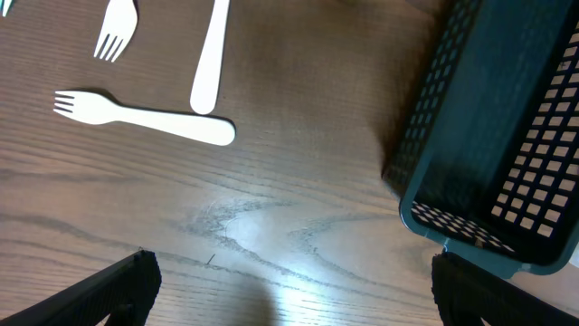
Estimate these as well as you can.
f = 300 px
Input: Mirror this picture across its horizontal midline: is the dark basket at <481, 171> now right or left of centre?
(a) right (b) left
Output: a
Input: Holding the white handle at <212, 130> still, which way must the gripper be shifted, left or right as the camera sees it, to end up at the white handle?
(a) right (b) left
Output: b
